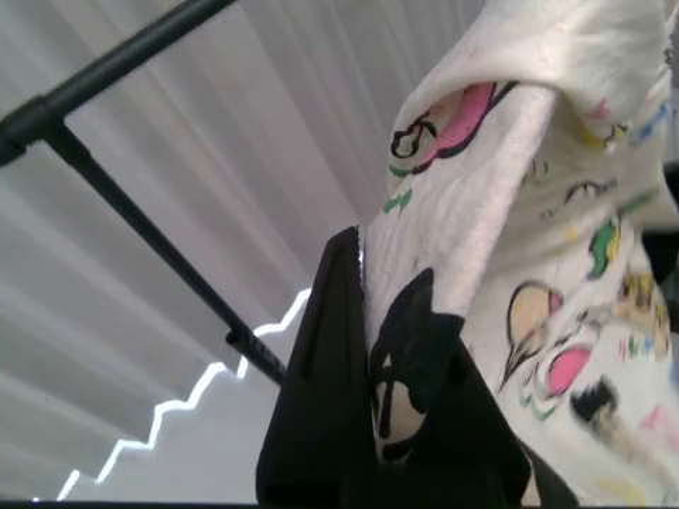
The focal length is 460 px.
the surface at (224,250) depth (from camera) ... 116.3 cm.
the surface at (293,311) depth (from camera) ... 140.0 cm.
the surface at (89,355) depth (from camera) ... 110.5 cm.
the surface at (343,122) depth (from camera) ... 116.8 cm.
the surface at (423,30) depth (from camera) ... 114.2 cm.
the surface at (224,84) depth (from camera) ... 95.5 cm.
